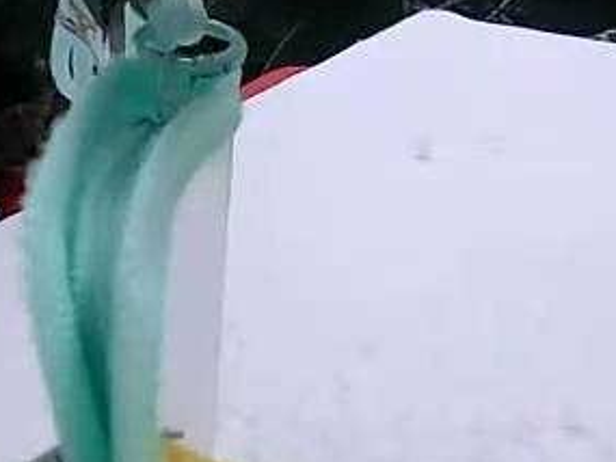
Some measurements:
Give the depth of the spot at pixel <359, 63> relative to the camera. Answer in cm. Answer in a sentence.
Relative to the camera, the spot at pixel <359, 63> sits at a depth of 68.7 cm.

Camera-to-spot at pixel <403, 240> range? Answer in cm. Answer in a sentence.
The estimated depth of the spot at pixel <403, 240> from the camera is 49.4 cm.

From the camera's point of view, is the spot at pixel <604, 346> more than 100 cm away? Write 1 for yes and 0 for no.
0

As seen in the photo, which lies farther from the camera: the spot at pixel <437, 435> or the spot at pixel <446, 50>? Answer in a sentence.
Of the pair the spot at pixel <437, 435> and the spot at pixel <446, 50>, the one farther out is the spot at pixel <446, 50>.

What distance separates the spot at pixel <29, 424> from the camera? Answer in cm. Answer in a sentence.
Along the camera's viewing axis, the spot at pixel <29, 424> is 40.3 cm out.

